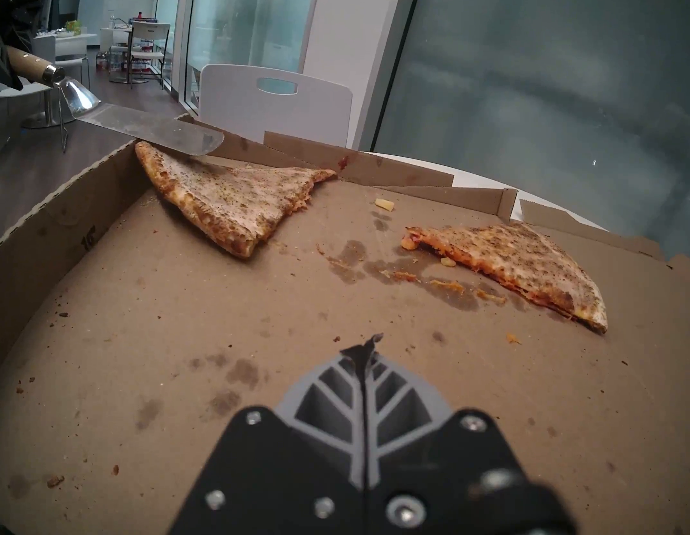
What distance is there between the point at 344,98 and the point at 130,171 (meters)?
0.831 m
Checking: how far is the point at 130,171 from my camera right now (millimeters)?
231 mm
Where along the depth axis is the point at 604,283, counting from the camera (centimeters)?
33.2 cm
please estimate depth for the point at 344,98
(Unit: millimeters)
919 mm
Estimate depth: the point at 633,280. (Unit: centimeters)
36.6 cm
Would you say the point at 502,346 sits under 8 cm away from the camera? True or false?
False
